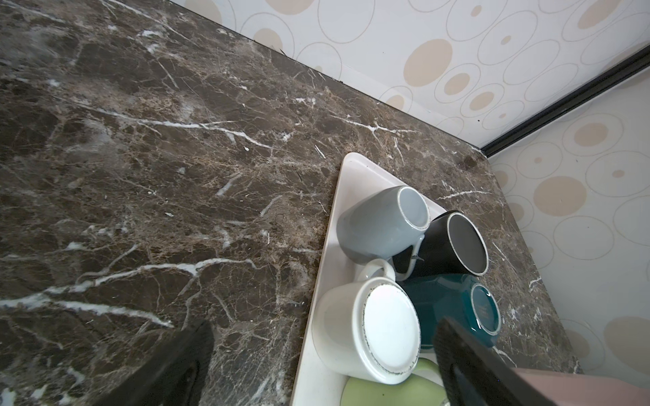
Verify: the teal mug located at (x=485, y=311) has smaller depth from the camera than the surface at (x=476, y=202). Yes or no?
Answer:
yes
Measure how far the teal mug located at (x=485, y=311) and the surface at (x=504, y=113) are from each other. Measure in centimeters.
Answer:
about 66.1 centimetres
Compute the depth of the surface at (x=385, y=362) in camera coordinates. Measure in centimeters.
Answer:
about 19.0 centimetres
the depth at the surface at (x=204, y=107)? Measure in centimeters.
Answer:
about 30.0 centimetres
How far back from the lens is the surface at (x=193, y=16)? Measure in centimeters.
Answer:
about 35.4 centimetres
